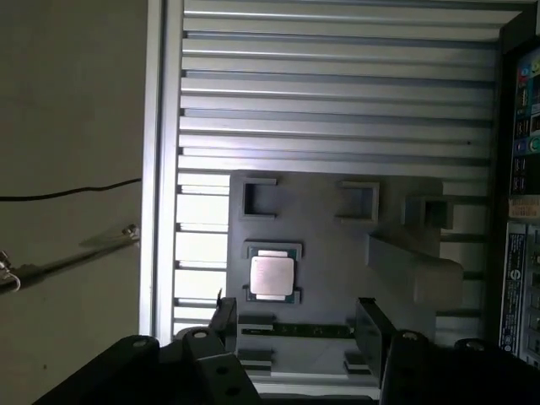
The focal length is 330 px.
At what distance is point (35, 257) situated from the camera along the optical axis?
3.828 ft

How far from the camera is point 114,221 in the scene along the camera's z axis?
45.43 inches

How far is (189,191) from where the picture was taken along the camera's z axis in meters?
0.347

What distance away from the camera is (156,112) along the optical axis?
1.119 ft

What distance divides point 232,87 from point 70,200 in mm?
1053

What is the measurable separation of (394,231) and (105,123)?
1.108 m

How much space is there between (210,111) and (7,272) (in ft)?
1.146

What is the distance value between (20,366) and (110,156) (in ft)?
2.721

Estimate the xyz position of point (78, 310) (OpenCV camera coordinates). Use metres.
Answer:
(-0.682, 0.371, 1.173)

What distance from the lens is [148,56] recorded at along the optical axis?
1.115 ft

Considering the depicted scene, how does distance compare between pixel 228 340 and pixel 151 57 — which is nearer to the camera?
pixel 228 340

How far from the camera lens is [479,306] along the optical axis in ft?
1.134

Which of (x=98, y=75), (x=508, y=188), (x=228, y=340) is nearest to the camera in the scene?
(x=228, y=340)

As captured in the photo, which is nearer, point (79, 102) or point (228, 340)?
point (228, 340)

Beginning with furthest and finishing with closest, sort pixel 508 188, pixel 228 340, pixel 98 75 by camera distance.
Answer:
pixel 98 75 → pixel 508 188 → pixel 228 340

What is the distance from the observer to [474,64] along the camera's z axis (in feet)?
1.102

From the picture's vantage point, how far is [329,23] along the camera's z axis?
337 millimetres

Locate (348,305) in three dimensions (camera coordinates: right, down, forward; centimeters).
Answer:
(8.0, 10.1, 34.2)

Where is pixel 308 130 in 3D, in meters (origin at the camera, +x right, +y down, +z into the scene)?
(0.038, -0.078, 0.342)

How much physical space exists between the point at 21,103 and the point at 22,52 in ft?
0.566

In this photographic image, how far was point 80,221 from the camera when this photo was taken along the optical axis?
115.7 centimetres

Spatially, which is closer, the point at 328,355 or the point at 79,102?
the point at 328,355

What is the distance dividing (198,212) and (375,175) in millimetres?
185
